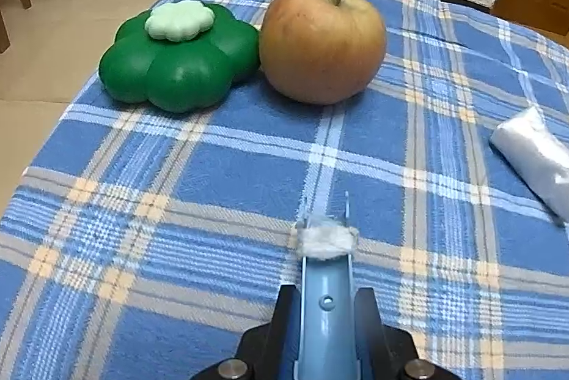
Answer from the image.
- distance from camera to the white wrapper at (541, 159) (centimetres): 19
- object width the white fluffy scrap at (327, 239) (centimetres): 2
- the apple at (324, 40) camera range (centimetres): 16
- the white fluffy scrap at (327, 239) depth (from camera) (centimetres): 13
